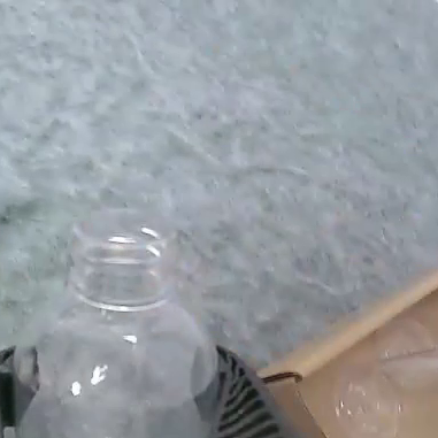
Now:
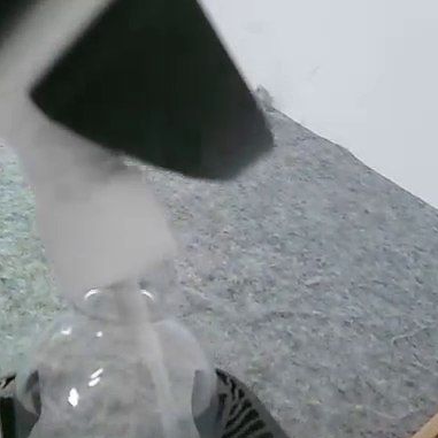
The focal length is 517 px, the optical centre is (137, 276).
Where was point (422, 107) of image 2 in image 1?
out of view
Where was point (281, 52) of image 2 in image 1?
out of view
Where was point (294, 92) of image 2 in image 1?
out of view
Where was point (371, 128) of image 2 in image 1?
out of view
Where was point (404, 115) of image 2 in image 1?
out of view
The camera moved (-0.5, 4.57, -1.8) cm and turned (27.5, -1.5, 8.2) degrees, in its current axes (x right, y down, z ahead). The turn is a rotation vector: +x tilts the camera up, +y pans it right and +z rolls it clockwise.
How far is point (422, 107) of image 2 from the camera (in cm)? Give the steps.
Match in image 1: out of view, so can't triangulate
Depth by eye ≈ 39.7 cm
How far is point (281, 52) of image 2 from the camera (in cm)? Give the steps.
Match in image 1: out of view, so can't triangulate
Depth by eye ≈ 46.9 cm
